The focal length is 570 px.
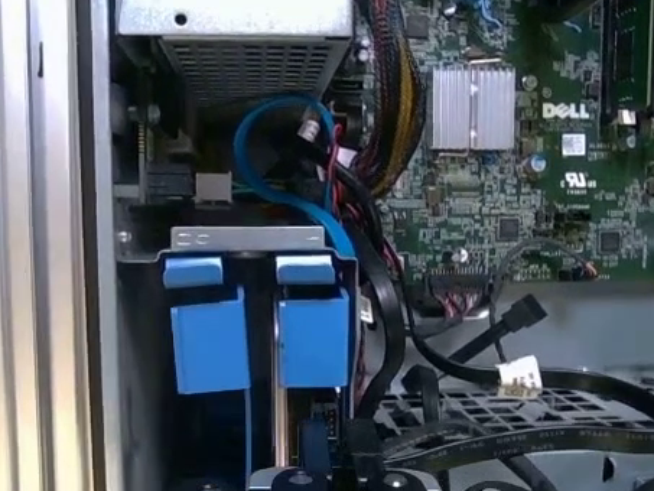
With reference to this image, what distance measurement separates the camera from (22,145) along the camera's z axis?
0.299m

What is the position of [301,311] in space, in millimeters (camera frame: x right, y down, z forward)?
(-8, 19, 165)

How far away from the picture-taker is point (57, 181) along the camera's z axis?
0.302 meters

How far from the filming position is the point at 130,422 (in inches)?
6.90

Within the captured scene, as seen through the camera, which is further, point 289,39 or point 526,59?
point 526,59

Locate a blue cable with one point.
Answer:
(243, 152)

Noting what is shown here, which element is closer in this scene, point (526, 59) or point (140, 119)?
point (140, 119)

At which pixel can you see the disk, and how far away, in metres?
[314, 334], 0.166 metres

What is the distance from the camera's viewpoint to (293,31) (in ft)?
0.500

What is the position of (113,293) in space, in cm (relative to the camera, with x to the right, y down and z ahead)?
(-5.7, 1.3, 14.8)

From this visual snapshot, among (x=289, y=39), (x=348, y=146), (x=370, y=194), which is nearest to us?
(x=289, y=39)

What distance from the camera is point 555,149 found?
31.6 centimetres

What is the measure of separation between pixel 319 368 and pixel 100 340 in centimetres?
6.2

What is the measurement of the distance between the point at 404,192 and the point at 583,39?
0.126m

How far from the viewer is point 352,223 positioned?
0.763 ft

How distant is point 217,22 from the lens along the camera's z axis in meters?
0.150

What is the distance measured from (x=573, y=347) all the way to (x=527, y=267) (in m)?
0.060

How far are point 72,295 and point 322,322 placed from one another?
0.195m

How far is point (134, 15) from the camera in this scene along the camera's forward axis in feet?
0.483
